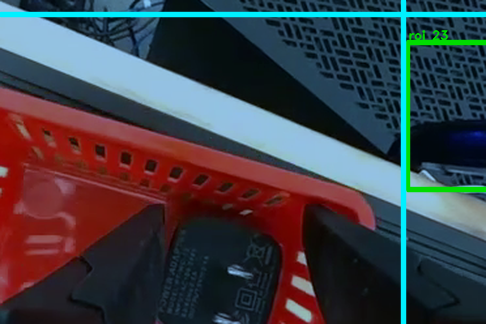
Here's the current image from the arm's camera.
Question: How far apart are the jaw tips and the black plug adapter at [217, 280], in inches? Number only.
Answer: 0.8

